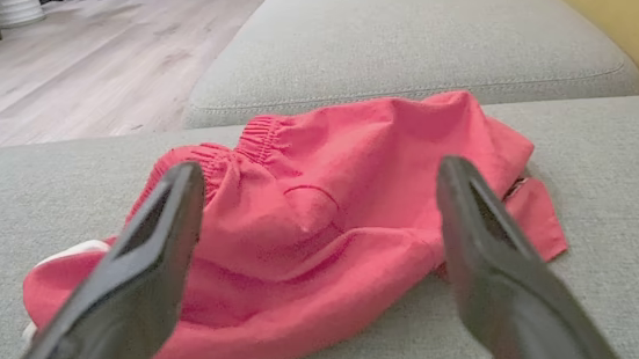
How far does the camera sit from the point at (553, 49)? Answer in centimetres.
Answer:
Depth: 66.2 centimetres.
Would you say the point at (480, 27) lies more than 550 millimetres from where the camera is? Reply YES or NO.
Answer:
YES
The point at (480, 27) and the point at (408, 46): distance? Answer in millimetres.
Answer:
That's roughly 102 millimetres.
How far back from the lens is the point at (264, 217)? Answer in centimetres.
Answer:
Close to 23.3 centimetres.
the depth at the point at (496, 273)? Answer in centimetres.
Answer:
Roughly 8.2 centimetres.
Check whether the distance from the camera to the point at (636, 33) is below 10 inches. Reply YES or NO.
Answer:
NO
